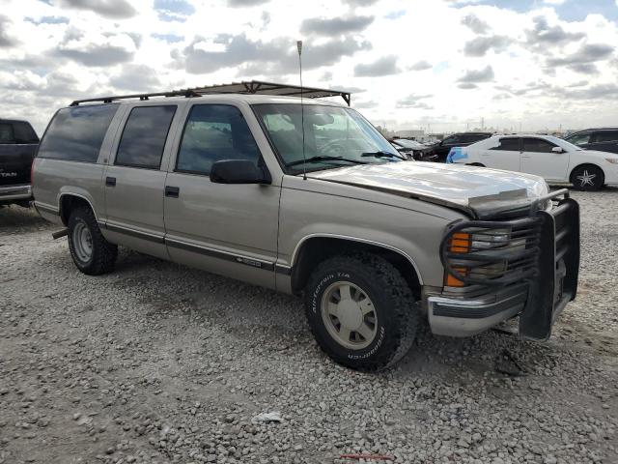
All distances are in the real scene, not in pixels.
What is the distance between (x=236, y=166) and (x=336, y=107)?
1617 mm

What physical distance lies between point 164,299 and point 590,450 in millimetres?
3762

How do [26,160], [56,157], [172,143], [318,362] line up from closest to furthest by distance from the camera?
[318,362]
[172,143]
[56,157]
[26,160]

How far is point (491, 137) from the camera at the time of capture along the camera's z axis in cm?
1422

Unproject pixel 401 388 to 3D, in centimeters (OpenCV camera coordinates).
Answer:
(61, 103, 327)

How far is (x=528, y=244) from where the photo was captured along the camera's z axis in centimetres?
308

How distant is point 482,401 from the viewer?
122 inches

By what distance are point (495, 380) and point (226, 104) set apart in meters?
2.92

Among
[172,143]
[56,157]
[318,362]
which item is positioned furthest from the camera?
[56,157]

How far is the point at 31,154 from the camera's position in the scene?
9.02 meters

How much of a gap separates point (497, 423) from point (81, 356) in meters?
2.97

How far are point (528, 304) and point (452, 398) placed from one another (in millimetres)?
776

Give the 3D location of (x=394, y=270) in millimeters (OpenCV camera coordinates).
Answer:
(551, 246, 3191)

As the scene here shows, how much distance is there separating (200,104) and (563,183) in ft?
42.0

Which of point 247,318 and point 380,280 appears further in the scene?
point 247,318

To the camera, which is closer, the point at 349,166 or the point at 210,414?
the point at 210,414

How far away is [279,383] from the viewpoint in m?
3.36

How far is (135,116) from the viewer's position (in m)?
4.90

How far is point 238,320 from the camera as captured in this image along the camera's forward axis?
4.39 metres

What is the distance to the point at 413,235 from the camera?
297 cm

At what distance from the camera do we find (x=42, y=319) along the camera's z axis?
14.7ft

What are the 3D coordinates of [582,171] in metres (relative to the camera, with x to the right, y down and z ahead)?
(7.23, -1.59, 13.06)

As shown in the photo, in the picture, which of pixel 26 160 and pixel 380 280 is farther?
pixel 26 160
